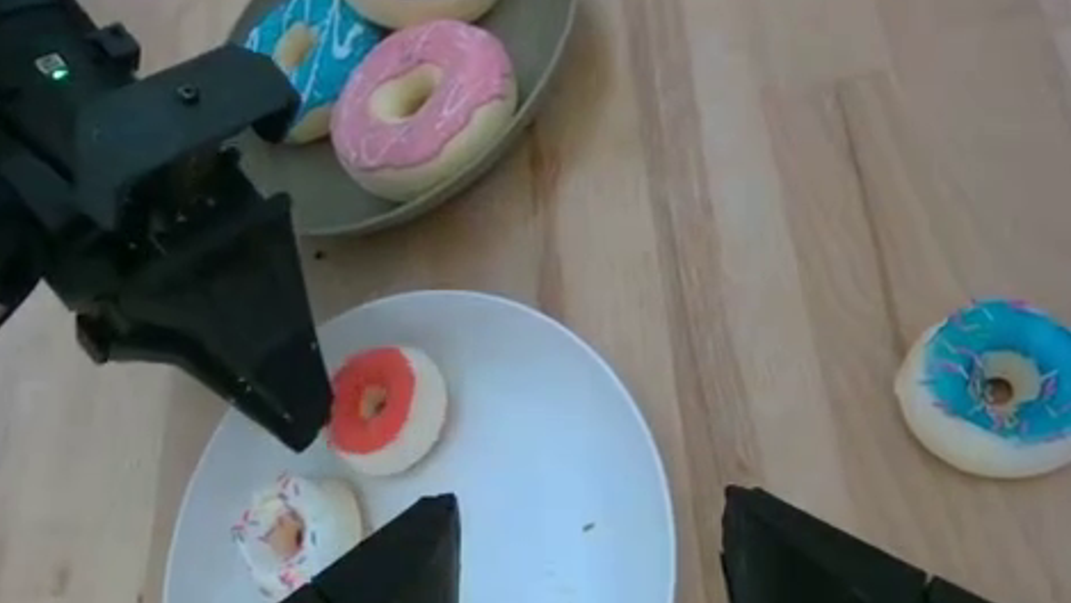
> Is it correct to say that the white-and-pink sprinkled donut @ (430, 97) sits nearer to the camera than the small blue donut @ (999, 334)? Answer in JSON.
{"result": "no"}
> Were the small blue donut @ (999, 334) swapped with the white-and-pink sprinkled donut @ (430, 97), would the small blue donut @ (999, 334) move toward the right side of the frame? Answer in JSON.
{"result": "no"}
> Once the image is turned upside down by a half-turn rotation, is the small blue donut @ (999, 334) on the right or left of the white-and-pink sprinkled donut @ (430, 97)? Answer in JSON.
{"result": "left"}
> Is the claim 'the small blue donut @ (999, 334) is nearer the camera than the white-and-pink sprinkled donut @ (430, 97)' false? Answer in JSON.
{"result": "no"}
